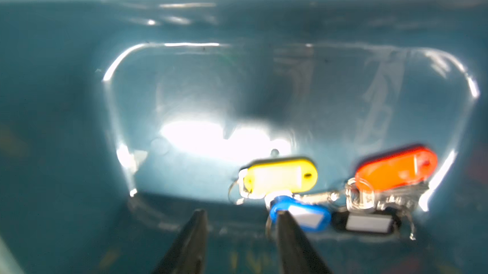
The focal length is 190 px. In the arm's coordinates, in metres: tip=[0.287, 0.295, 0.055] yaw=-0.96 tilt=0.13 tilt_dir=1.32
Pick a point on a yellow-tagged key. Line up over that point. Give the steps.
Yellow-tagged key: pixel (280, 174)
Spot straight below the gripper: (253, 167)
Error right in the picture ≈ 0.019 m
Error up in the picture ≈ -0.004 m
Picture right, in the arm's axes = (cos(yaw), sin(yaw)) = (cos(-0.96), sin(-0.96)) = (0.574, -0.819)
Picture up, in the arm's axes = (-sin(yaw), cos(yaw)) = (0.819, 0.574)
Move = error right × picture right + error up × picture up = 0.019 × (0.574, -0.819) + (-0.004) × (0.819, 0.574) = (0.008, -0.018) m
Target = tip + move = (0.287, 0.295) + (0.008, -0.018) = (0.295, 0.277) m
Distance to move = √(0.008² + (-0.018)²) = 0.01970 m
Lined up already (within 0.02 m)? 0.01970 < 0.02, so yes
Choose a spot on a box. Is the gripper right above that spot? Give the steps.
Box: pixel (248, 27)
Spot straight below the gripper: (253, 167)
Error right in the picture ≈ -0.004 m
Error up in the picture ≈ 0.083 m
Picture right, in the arm's axes = (cos(yaw), sin(yaw)) = (cos(-0.96), sin(-0.96)) = (0.574, -0.819)
Picture up, in the arm's axes = (-sin(yaw), cos(yaw)) = (0.819, 0.574)
Move = error right × picture right + error up × picture up = -0.004 × (0.574, -0.819) + 0.083 × (0.819, 0.574) = (0.066, 0.051) m
Target = tip + move = (0.287, 0.295) + (0.066, 0.051) = (0.353, 0.346) m
Distance to move = √(0.066² + 0.051²) = 0.083 m
Lined up (within 0.02 m)? 0.083 ≥ 0.02, so no
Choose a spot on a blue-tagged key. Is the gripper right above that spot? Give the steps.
Blue-tagged key: pixel (304, 213)
Spot straight below the gripper: (253, 167)
Error right in the picture ≈ 0.038 m
Error up in the picture ≈ -0.034 m
Picture right, in the arm's axes = (cos(yaw), sin(yaw)) = (cos(-0.96), sin(-0.96)) = (0.574, -0.819)
Picture up, in the arm's axes = (-sin(yaw), cos(yaw)) = (0.819, 0.574)
Move = error right × picture right + error up × picture up = 0.038 × (0.574, -0.819) + (-0.034) × (0.819, 0.574) = (-0.006, -0.051) m
Target = tip + move = (0.287, 0.295) + (-0.006, -0.051) = (0.281, 0.244) m
Distance to move = √((-0.006)² + (-0.051)²) = 0.051 m
Lined up (within 0.02 m)? 0.051 ≥ 0.02, so no
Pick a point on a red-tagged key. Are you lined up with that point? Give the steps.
Red-tagged key: pixel (395, 169)
Spot straight below the gripper: (253, 167)
Error right in the picture ≈ 0.092 m
Error up in the picture ≈ 0.004 m
Picture right, in the arm's axes = (cos(yaw), sin(yaw)) = (cos(-0.96), sin(-0.96)) = (0.574, -0.819)
Picture up, in the arm's axes = (-sin(yaw), cos(yaw)) = (0.819, 0.574)
Move = error right × picture right + error up × picture up = 0.092 × (0.574, -0.819) + 0.004 × (0.819, 0.574) = (0.056, -0.073) m
Target = tip + move = (0.287, 0.295) + (0.056, -0.073) = (0.343, 0.222) m
Distance to move = √(0.056² + (-0.073)²) = 0.092 m
Lined up (within 0.02 m)? 0.092 ≥ 0.02, so no
